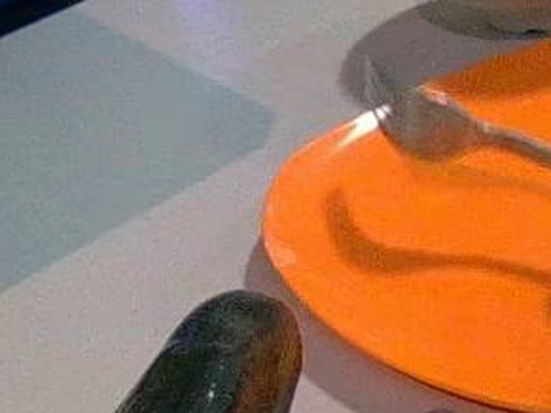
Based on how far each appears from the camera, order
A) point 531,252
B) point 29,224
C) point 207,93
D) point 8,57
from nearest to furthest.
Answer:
point 531,252 → point 29,224 → point 207,93 → point 8,57

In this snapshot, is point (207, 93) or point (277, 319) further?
point (207, 93)

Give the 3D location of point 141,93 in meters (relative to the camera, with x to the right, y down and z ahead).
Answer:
(-0.077, -0.065, 0.474)

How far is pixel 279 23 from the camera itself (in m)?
0.501

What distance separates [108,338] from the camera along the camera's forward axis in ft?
0.945

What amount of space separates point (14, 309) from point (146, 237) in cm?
5.9

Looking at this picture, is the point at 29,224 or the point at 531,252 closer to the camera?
the point at 531,252

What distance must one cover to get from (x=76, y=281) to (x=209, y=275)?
6.3cm

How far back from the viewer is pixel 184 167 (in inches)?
14.93

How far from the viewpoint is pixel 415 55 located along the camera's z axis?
0.403 meters

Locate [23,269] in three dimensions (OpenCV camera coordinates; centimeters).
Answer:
(-10.7, 2.8, 34.8)

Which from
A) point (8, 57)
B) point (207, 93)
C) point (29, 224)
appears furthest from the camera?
point (8, 57)

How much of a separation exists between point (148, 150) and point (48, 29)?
11.30 inches

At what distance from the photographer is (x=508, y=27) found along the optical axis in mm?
382

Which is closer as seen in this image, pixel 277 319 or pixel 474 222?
pixel 277 319

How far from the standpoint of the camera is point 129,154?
410mm

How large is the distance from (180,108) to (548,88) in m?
0.204

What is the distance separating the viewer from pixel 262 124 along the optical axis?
39.1 cm

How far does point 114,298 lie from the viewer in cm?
30.7

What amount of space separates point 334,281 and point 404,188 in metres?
0.058

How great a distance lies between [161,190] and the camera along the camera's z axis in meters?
0.368

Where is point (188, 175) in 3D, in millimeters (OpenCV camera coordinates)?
(-39, -14, 372)

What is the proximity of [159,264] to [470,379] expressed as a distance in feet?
0.496
